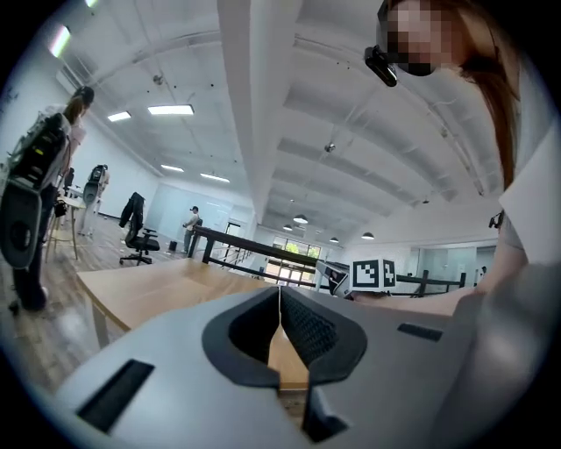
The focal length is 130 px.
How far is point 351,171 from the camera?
3.827 metres

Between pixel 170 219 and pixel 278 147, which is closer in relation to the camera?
pixel 278 147

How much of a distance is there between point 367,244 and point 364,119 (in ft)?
18.928

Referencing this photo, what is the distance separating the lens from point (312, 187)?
206.43 inches

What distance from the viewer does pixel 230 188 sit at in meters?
6.451

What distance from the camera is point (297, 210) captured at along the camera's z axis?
7.154 metres

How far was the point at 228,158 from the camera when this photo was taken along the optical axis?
191.91 inches

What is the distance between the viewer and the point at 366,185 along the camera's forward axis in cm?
428.5

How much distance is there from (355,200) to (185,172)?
27.910ft

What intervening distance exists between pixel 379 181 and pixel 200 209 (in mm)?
7824

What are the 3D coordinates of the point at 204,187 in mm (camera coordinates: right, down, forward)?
(-3904, -1846, 6200)

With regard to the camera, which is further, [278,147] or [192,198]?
[192,198]

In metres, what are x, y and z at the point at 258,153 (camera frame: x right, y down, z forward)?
(-0.355, -1.111, 1.977)

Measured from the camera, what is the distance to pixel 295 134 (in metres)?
3.157

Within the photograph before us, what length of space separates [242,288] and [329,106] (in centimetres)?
331.1

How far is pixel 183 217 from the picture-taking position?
584.2cm

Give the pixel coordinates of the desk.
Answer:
(159,284)

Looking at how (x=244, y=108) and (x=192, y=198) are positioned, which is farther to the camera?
(x=192, y=198)
